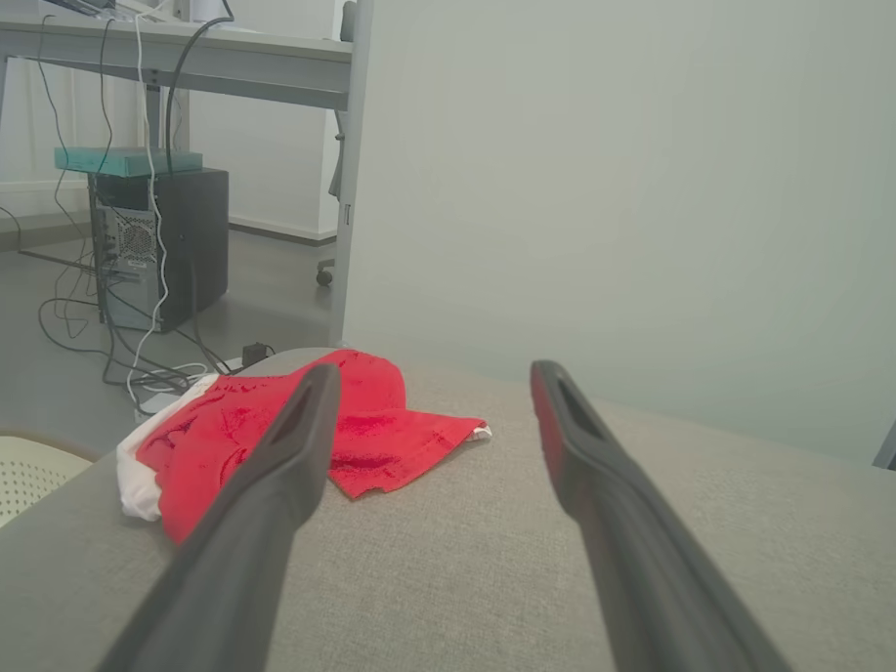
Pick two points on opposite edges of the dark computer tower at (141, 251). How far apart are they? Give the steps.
Actual size ≈ 43.8 cm
Endpoints: (93, 254), (226, 248)
Size in the image = √((226 - 93)² + (254 - 248)²) = 133 px
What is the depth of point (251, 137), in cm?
281.8
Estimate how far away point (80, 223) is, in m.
2.326
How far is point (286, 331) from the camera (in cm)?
166.6
